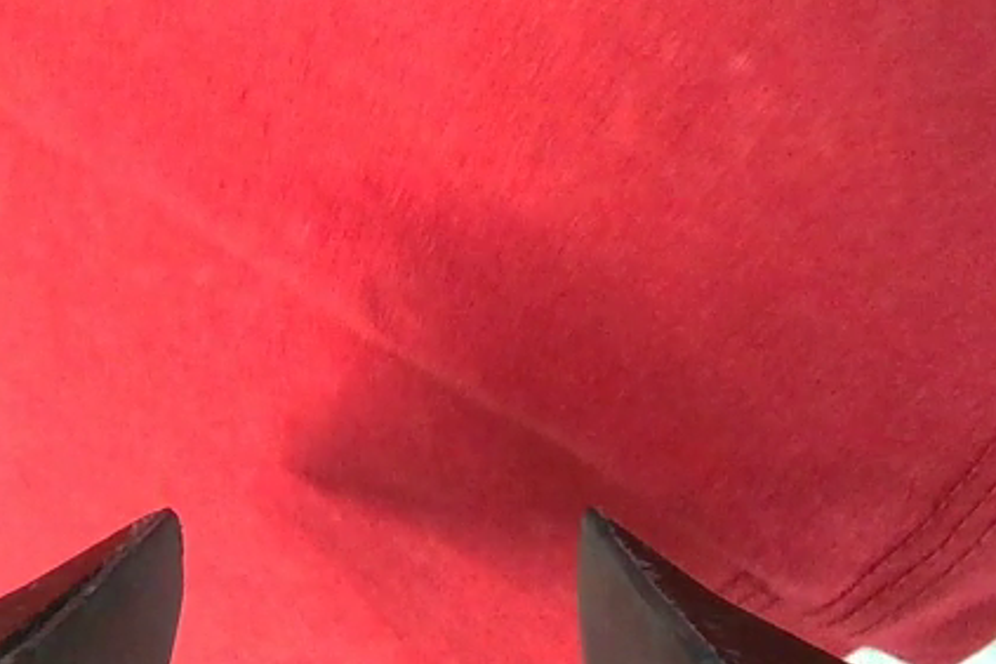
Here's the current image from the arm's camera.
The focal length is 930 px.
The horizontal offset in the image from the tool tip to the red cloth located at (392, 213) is 3 millimetres to the right.
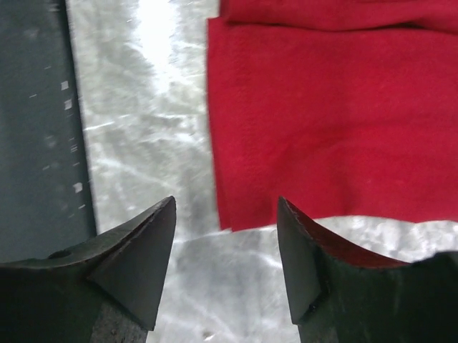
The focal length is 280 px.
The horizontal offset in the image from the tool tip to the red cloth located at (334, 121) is 67 millimetres to the right.
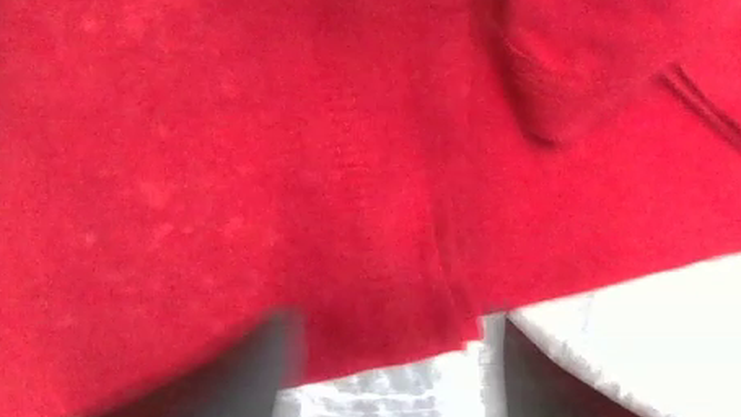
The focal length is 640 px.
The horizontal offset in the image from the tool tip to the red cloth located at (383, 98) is 3 millimetres to the left.
